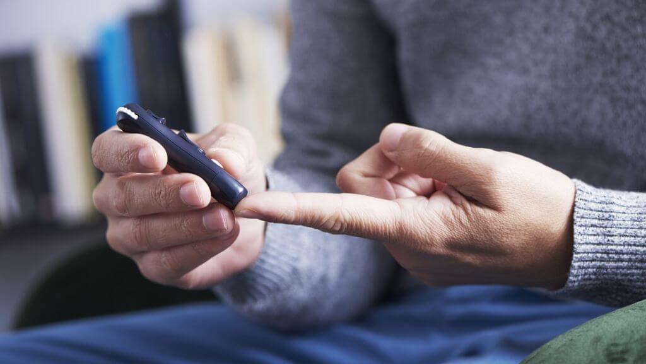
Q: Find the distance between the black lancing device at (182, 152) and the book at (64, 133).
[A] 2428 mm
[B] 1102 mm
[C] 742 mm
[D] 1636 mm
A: [C] 742 mm
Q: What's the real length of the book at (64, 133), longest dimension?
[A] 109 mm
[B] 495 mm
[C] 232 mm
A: [C] 232 mm
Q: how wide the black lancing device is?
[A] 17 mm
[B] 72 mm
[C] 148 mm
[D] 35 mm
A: [A] 17 mm
